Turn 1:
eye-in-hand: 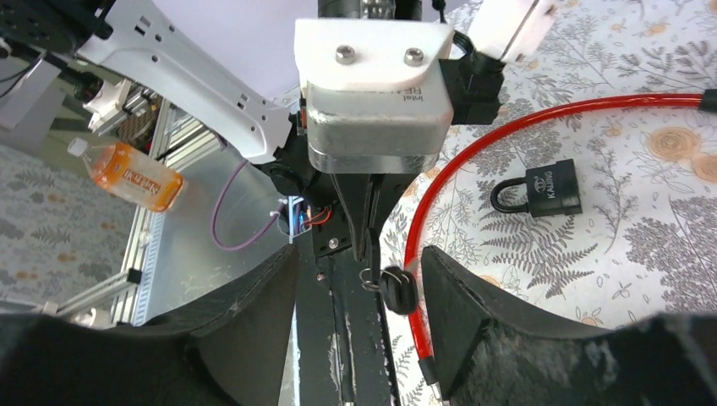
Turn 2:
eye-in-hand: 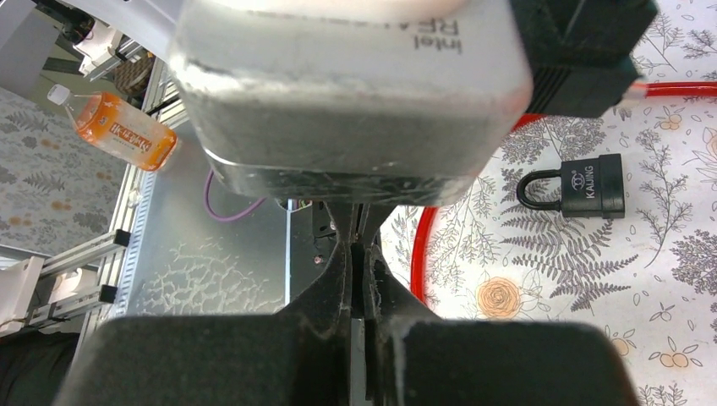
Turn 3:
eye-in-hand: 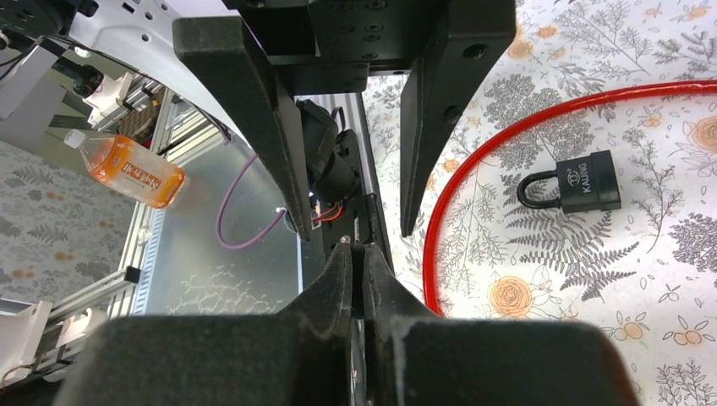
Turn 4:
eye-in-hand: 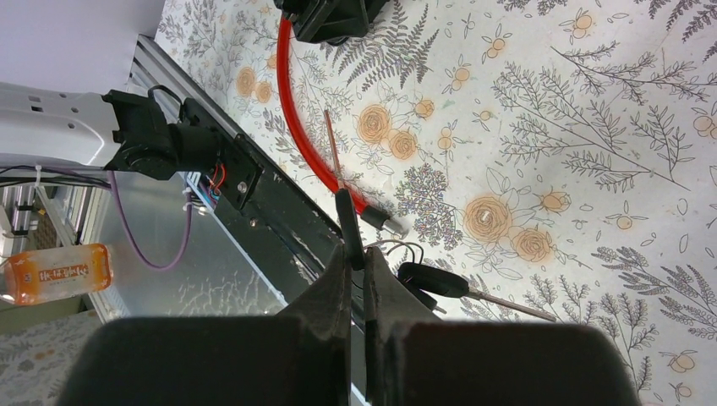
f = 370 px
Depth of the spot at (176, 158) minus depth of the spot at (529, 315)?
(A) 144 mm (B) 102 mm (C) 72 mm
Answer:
A
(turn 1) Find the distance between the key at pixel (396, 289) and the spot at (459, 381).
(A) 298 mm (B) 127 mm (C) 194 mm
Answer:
B
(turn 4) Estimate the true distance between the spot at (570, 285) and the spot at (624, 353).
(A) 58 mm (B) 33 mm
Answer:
A
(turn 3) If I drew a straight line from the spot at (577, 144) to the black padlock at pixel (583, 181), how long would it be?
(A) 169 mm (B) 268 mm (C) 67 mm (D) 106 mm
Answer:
C
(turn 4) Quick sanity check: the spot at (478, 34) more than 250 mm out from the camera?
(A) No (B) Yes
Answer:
B
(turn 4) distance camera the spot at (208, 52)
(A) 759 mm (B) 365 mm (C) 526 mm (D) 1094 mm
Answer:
C
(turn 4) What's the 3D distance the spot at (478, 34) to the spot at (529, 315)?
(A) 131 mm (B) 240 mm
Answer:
B
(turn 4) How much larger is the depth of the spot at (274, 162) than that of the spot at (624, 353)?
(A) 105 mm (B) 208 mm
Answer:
B
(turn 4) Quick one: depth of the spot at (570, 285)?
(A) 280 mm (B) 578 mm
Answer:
A
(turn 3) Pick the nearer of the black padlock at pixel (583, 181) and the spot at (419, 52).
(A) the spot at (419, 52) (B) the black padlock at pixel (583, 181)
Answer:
A
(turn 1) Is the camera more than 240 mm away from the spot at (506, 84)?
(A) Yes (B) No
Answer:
A
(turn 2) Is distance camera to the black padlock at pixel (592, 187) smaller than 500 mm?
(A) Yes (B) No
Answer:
A
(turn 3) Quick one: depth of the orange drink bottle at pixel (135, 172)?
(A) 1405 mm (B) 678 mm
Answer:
B
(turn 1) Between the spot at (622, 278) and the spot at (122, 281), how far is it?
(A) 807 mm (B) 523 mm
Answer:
A
